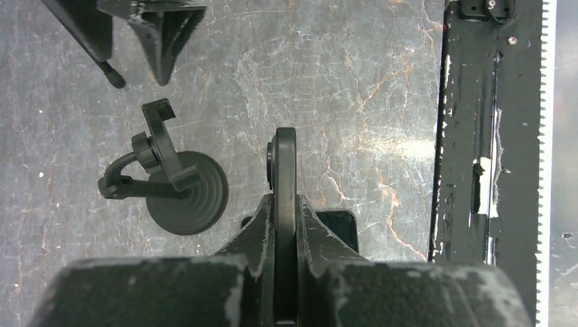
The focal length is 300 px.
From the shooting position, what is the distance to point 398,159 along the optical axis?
376 millimetres

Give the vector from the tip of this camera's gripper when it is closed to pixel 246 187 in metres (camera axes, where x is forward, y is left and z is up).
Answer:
(0.245, 0.061, -0.012)

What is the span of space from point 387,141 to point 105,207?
0.398m

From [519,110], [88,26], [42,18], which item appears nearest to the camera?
[88,26]

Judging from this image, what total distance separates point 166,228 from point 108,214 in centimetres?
9.4

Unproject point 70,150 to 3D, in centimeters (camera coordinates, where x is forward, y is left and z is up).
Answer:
(43.2, 33.0, 2.0)

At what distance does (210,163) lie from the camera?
0.395 m

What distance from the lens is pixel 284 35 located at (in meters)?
0.417

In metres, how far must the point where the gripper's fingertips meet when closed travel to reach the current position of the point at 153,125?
0.148

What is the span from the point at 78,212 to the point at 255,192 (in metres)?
0.261

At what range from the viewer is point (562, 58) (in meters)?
0.367

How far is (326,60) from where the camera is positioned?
15.95 inches

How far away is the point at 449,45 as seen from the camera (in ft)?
1.272

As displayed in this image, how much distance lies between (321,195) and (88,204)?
0.332 metres

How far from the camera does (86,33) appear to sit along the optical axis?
23.0 cm

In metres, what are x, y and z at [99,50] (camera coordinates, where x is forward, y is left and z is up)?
(0.250, 0.166, 0.098)

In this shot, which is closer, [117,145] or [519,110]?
[519,110]

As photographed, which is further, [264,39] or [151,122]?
[264,39]

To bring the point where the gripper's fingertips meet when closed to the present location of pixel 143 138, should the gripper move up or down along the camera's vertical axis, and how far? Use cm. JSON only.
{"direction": "up", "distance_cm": 3.9}

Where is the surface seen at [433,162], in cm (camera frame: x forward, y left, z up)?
(37.0, -17.6, 0.2)

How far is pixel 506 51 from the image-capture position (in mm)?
375

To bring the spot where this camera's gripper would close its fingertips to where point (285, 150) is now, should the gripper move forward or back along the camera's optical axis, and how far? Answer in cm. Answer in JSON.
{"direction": "back", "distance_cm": 4.3}

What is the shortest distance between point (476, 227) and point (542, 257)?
0.251 ft

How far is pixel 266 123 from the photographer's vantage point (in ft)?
1.321

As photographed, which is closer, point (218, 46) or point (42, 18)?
point (218, 46)

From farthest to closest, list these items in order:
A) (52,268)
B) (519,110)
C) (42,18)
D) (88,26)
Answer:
(42,18), (52,268), (519,110), (88,26)

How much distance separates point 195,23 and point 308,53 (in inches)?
7.71
